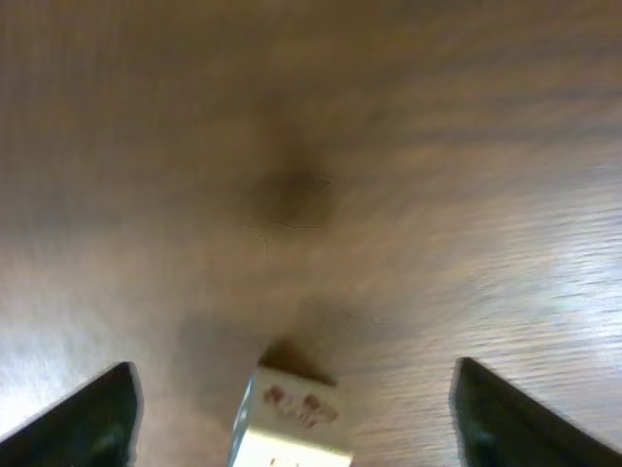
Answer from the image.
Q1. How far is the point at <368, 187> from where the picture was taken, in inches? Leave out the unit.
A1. 4.8

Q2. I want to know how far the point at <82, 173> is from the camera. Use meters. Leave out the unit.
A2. 0.118

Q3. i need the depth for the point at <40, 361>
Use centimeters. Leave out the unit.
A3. 13.3

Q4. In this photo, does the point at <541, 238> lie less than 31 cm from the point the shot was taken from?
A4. yep

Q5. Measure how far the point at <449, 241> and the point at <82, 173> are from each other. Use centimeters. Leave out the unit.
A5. 11.0

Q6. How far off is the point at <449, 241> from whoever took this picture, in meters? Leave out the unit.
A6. 0.128

